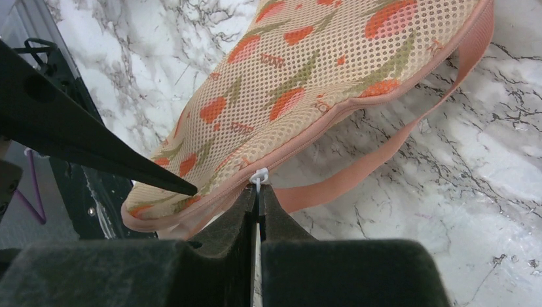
point (81,175) depth estimate (centimeters)	38.9
point (408,107)–point (226,176) distance (centimeters)	15.4
point (438,235) z distance from camera (centimeters)	19.8
